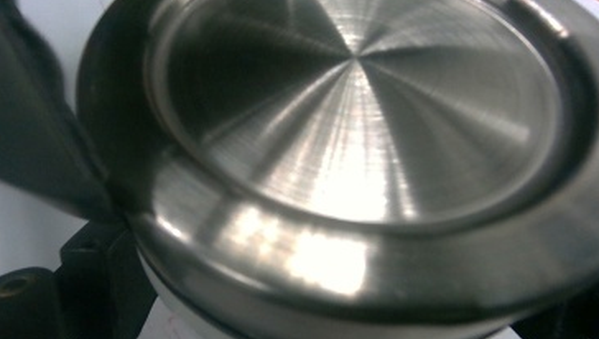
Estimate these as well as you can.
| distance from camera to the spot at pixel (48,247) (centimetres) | 17.2 |
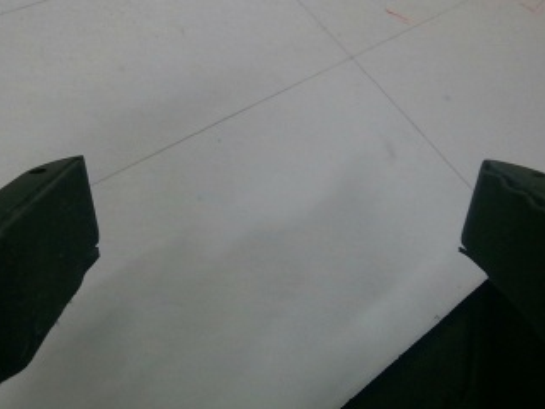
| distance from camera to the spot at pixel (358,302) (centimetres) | 12.9 |
